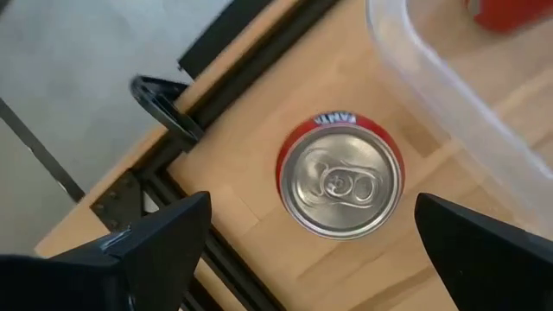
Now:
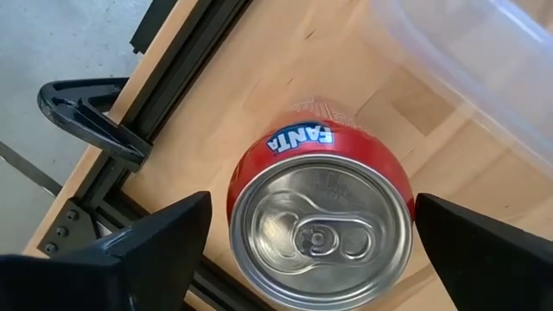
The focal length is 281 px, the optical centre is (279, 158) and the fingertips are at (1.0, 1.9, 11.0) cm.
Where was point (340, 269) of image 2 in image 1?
[352, 208]
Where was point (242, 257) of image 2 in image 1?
[284, 194]
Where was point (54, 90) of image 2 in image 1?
[142, 81]
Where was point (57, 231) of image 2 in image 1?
[110, 195]
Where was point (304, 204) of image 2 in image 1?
[332, 158]
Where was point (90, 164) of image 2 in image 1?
[152, 141]
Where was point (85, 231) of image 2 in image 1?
[134, 198]
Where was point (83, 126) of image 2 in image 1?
[159, 109]
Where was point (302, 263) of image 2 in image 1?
[326, 201]
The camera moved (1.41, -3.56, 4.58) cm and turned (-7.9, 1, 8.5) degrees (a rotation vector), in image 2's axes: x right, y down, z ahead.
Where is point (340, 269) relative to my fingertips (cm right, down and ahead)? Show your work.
Same point in image 1: (352, 208)
Lens distortion: small
Corrected for the turn = (352, 208) rotated by (7.9, -1, -8.5) degrees = (350, 158)
Parallax in y = 158 - 269 = -111 px
Pixels from centre = 158 - 158 = 0 px
Depth = (focal length * move down - pixels from centre * move ahead) / parallax = (281 * (-3.56) - 0 * 4.58) / (-111) = (-1000.36 - 0) / (-111) = -1000.36 / (-111) = 9.0 cm
Right of the camera = (x - centre x) * depth / focal length = (340 - 279) * 9.0 / 281 = 2.0 cm
Down from the camera = (y - centre y) * depth / focal length = (269 - 158) * 9.0 / 281 = 3.6 cm
Offset = (right, down, depth) - fingertips = (2.0, 3.6, 9.0) - (1.0, 1.9, 11.0) = (1.0, 1.7, -2.0) cm
If I closed now, would that point be between the fingertips? yes
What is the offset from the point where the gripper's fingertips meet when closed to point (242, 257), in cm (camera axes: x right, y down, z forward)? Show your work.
Same point in image 1: (284, 194)
Lens distortion: small
Corrected for the turn = (284, 194) rotated by (7.9, -1, -8.5) degrees = (281, 154)
Parallax in y = 154 - 257 = -103 px
Pixels from centre = 154 - 158 = -4 px
Depth = (focal length * move down - pixels from centre * move ahead) / parallax = (281 * (-3.56) - (-4) * 4.58) / (-103) = (-1000.36 - (-18.32)) / (-103) = -982.04 / (-103) = 9.5 cm
Right of the camera = (x - centre x) * depth / focal length = (242 - 279) * 9.5 / 281 = -1.3 cm
Down from the camera = (y - centre y) * depth / focal length = (257 - 158) * 9.5 / 281 = 3.3 cm
Offset = (right, down, depth) - fingertips = (-1.3, 3.3, 9.5) - (1.0, 1.9, 11.0) = (-2.3, 1.4, -1.5) cm
If I closed now, would that point be between the fingertips? maybe
